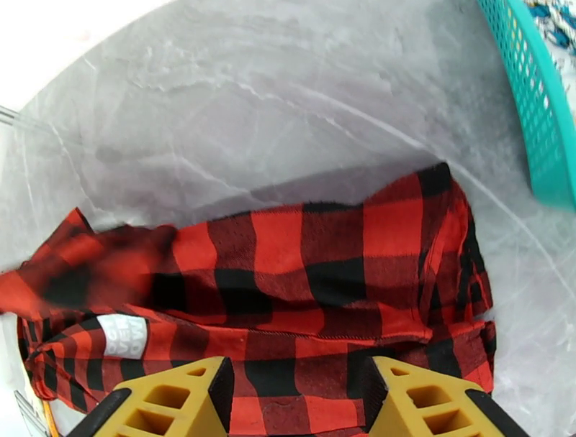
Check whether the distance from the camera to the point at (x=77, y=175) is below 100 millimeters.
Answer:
Nope
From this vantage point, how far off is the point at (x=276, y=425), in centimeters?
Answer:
Approx. 19.8 centimeters
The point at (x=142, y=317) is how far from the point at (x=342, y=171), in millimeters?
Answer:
Approx. 211 millimeters
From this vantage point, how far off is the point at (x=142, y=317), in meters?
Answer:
Approx. 0.235 meters
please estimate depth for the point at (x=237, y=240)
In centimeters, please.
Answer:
Approx. 21.1 centimeters
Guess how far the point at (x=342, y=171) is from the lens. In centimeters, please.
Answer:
Approx. 22.1 centimeters
